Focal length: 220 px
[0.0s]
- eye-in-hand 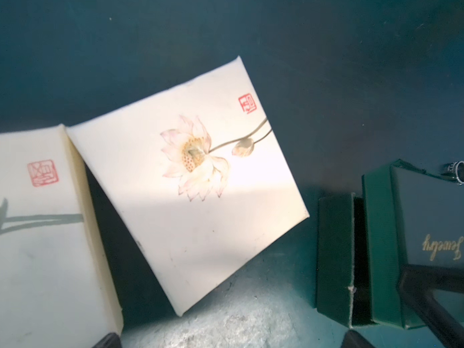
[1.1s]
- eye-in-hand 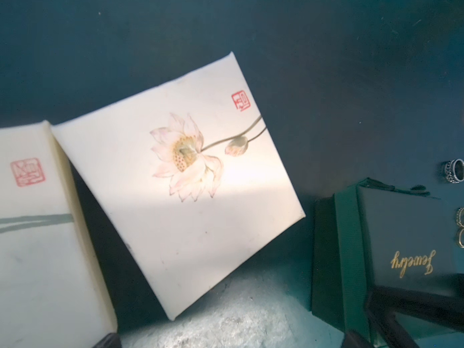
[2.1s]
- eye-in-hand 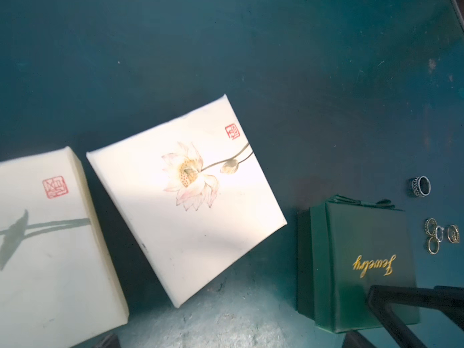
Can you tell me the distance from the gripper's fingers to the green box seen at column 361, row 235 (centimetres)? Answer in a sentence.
I'd put it at 12.3 cm.
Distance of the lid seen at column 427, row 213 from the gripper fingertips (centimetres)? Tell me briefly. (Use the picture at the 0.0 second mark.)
approx 13.2 cm
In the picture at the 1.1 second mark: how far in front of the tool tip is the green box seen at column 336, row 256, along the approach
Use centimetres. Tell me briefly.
5.5 cm ahead.
